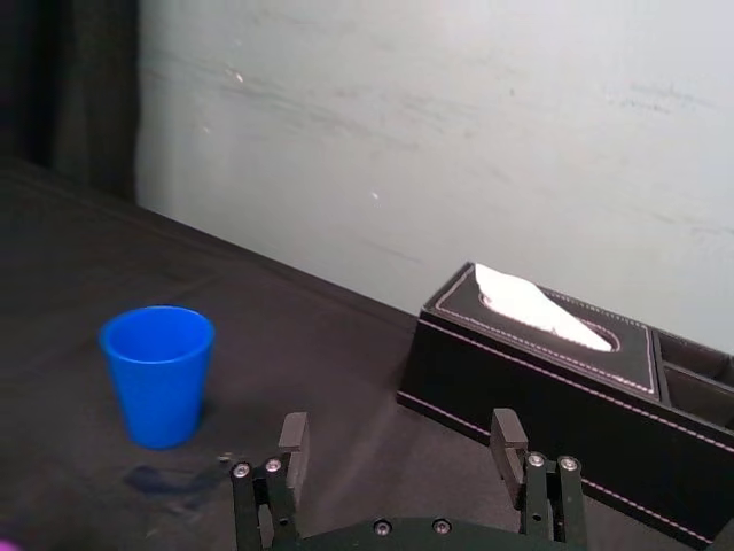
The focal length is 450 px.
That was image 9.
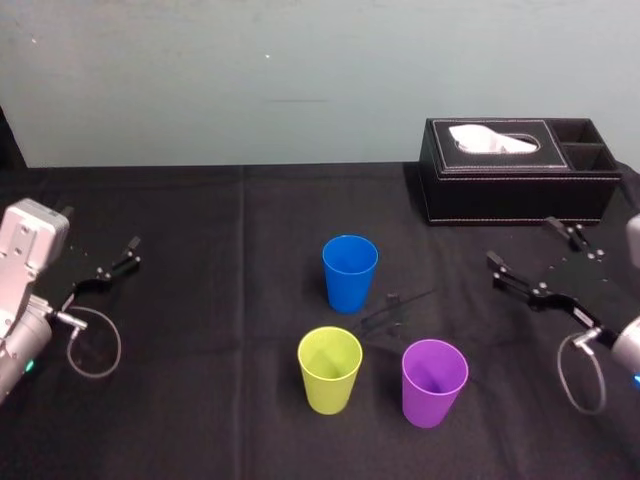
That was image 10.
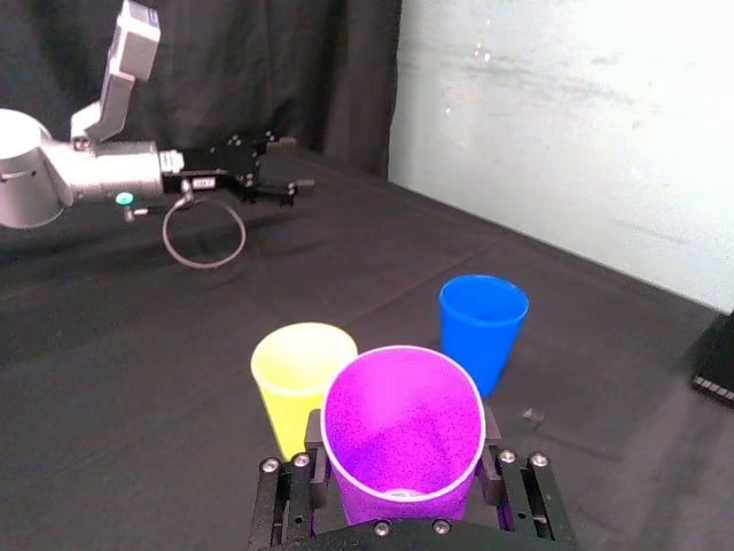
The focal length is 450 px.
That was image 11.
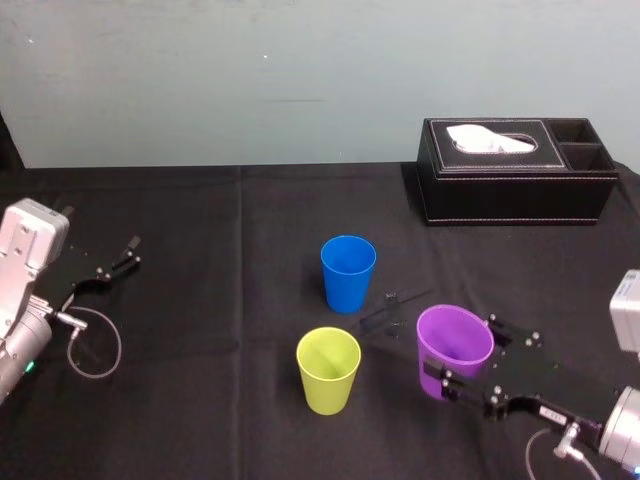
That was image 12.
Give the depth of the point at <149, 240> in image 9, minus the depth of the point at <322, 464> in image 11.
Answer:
0.420 m
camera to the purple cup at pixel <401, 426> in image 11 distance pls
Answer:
0.189 m
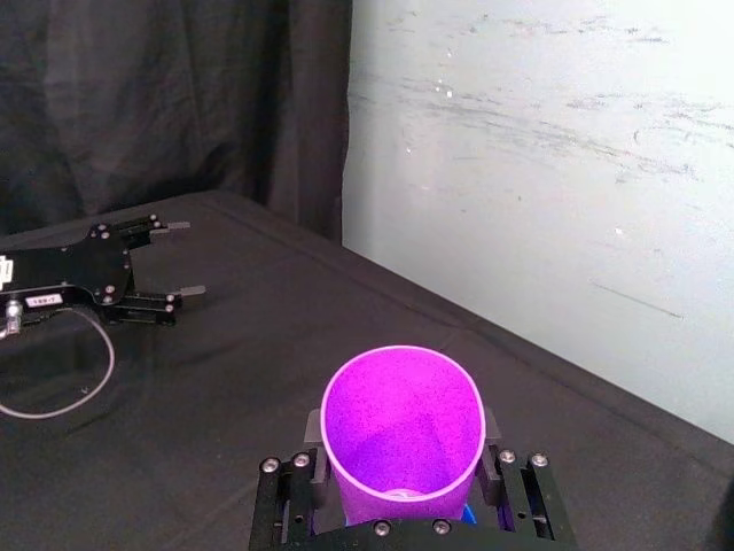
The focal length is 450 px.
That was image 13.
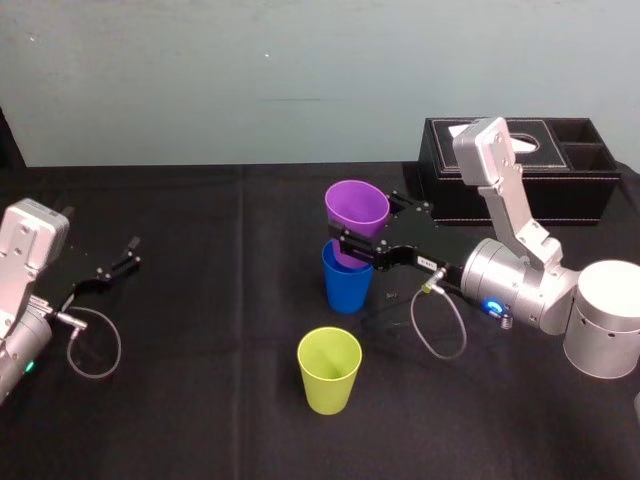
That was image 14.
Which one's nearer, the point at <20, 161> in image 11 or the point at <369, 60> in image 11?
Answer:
The point at <20, 161> in image 11
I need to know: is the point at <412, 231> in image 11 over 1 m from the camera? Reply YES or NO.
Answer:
NO
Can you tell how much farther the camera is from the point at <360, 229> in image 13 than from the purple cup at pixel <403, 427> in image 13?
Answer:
0.848 m
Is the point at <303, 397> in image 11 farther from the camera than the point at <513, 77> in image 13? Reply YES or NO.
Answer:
NO
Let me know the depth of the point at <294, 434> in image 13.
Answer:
0.362 m
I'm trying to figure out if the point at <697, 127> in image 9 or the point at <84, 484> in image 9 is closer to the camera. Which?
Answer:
The point at <84, 484> in image 9
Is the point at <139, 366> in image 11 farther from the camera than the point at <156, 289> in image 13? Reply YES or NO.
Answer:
NO
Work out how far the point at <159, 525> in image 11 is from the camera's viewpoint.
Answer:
0.268 m
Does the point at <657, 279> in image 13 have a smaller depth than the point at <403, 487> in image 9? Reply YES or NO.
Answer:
NO
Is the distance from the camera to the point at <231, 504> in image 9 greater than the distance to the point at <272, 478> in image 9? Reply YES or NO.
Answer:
YES
